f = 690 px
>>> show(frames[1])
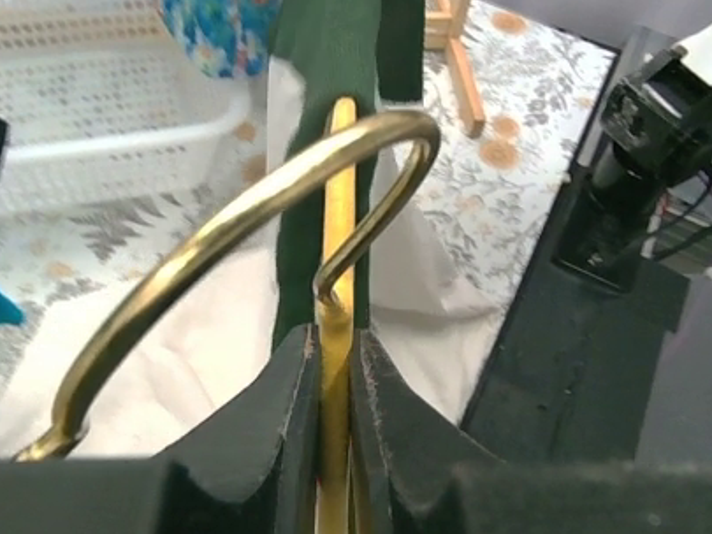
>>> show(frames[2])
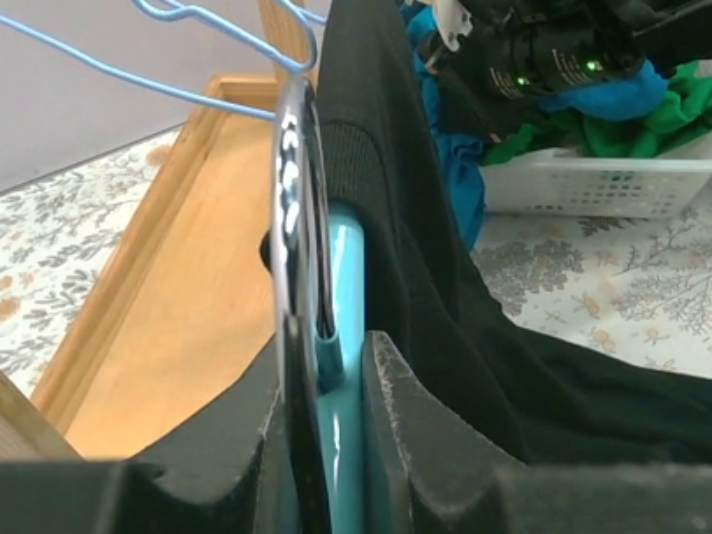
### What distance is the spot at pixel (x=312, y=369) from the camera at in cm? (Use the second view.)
Around 10.0 centimeters.

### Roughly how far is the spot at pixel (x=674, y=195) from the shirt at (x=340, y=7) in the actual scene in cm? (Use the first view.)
Around 55.4 centimeters, point to point.

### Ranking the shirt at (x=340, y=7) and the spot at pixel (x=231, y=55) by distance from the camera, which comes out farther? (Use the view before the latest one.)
The spot at pixel (x=231, y=55) is more distant.

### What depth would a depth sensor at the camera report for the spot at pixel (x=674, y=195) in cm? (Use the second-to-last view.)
About 65.6 centimeters from the camera.

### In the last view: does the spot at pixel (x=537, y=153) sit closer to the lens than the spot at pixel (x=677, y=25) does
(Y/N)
N

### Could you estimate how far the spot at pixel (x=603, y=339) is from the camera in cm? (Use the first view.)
I'd estimate 55.6 centimeters.

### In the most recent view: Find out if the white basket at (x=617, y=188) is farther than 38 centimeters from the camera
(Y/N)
Y

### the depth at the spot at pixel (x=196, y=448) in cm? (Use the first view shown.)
Around 8.1 centimeters.

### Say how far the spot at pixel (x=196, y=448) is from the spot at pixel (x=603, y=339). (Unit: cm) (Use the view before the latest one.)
Roughly 52.4 centimeters.

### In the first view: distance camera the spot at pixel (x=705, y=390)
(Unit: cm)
Maybe 54.2 centimeters.

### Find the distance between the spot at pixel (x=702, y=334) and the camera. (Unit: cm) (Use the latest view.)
58.8 centimeters from the camera.

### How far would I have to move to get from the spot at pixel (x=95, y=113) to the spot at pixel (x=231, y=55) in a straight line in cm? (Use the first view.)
Roughly 20.3 centimeters.

